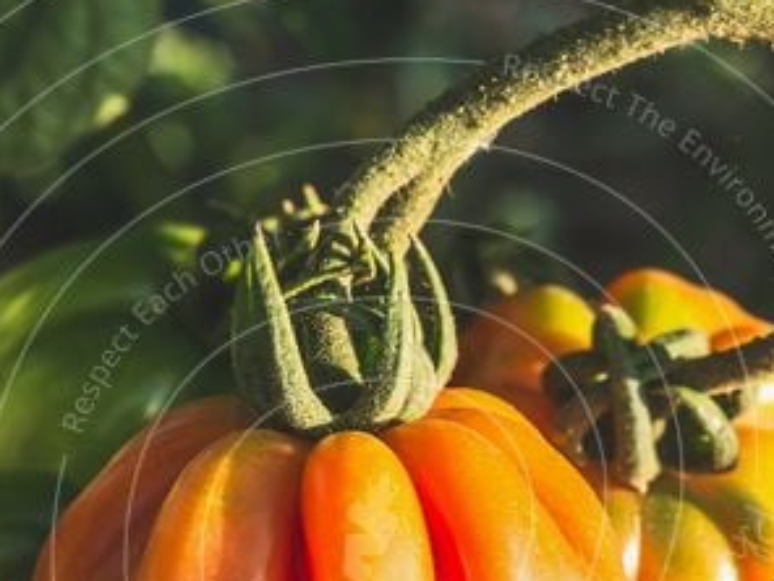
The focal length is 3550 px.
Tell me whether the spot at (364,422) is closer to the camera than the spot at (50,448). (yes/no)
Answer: Yes.
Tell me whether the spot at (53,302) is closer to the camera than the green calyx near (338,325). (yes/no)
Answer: No.
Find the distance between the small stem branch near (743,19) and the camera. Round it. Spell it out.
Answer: Eighteen inches.
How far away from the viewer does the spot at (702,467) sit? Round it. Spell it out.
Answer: Twenty inches.
